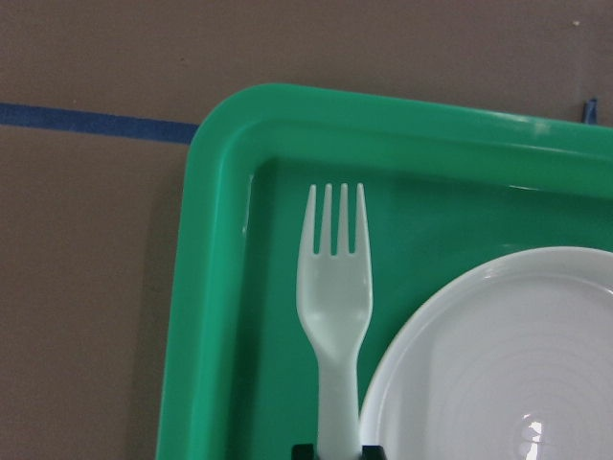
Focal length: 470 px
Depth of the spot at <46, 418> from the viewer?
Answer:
21.8 centimeters
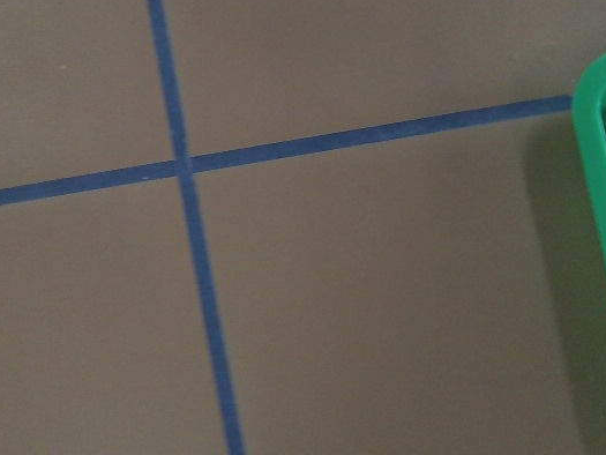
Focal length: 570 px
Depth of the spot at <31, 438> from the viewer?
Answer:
37.9 centimeters
